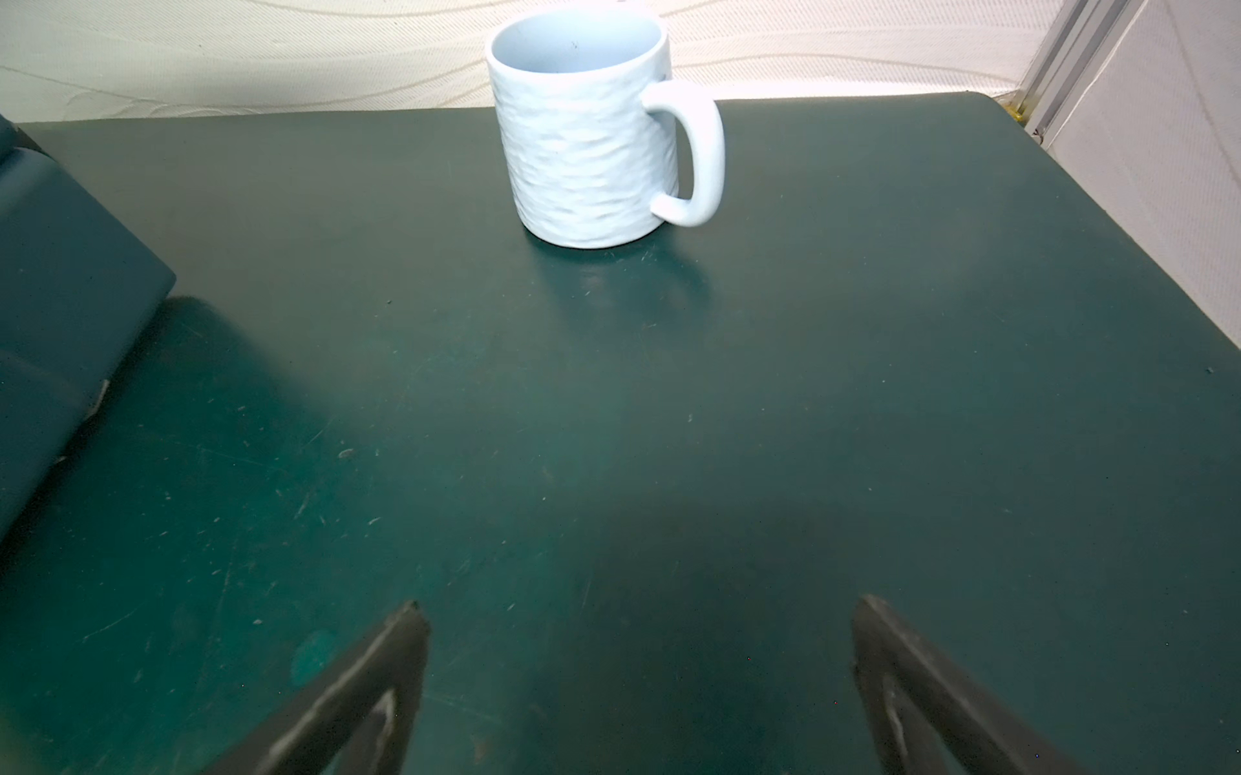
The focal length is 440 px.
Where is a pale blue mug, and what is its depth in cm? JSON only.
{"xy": [583, 134], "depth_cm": 21.5}
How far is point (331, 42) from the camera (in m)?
0.376
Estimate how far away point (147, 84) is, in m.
0.419
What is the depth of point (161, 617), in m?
0.156
